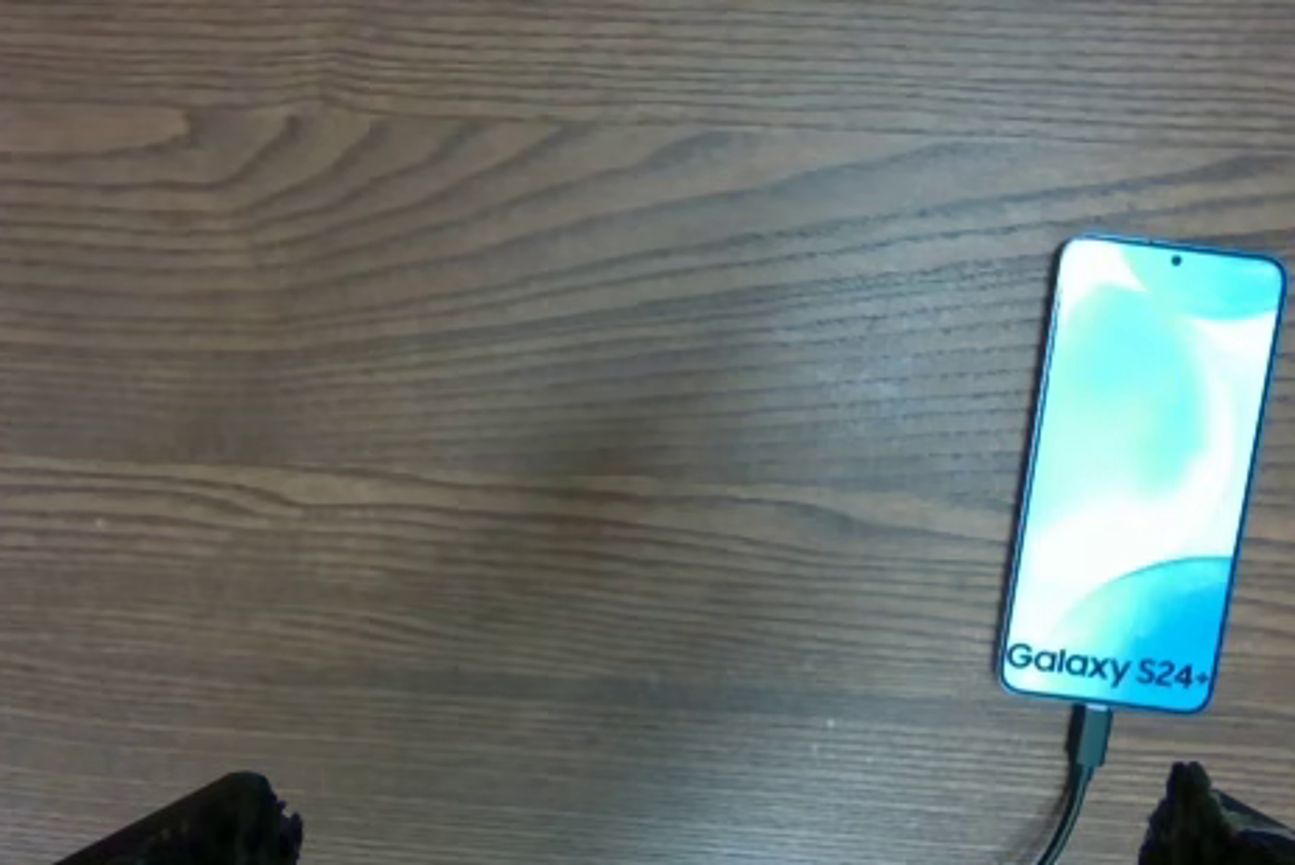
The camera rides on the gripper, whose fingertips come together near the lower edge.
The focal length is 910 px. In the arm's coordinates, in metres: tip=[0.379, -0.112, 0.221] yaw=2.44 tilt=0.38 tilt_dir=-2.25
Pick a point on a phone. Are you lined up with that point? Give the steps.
Phone: at (1164, 309)
Going straight down, the gripper lands at: (732, 549)
Offset right in the picture: about 0.144 m
Offset up in the picture: about 0.084 m
Picture right, in the arm's axes = (cos(yaw), sin(yaw)) = (cos(2.44), sin(2.44)) = (-0.764, 0.645)
Picture up, in the arm's axes = (-sin(yaw), cos(yaw)) = (-0.645, -0.764)
Move = offset right * picture right + offset up * picture up = 0.144 * (-0.764, 0.645) + 0.084 * (-0.645, -0.764) = (-0.164, 0.029) m
New position = tip + move = (0.379, -0.112) + (-0.164, 0.029) = (0.215, -0.083) m
Distance to move = sqrt((-0.164)^2 + 0.029^2) = 0.167 m
Lined up (within 0.02 m)? 0.167 >= 0.02, so no
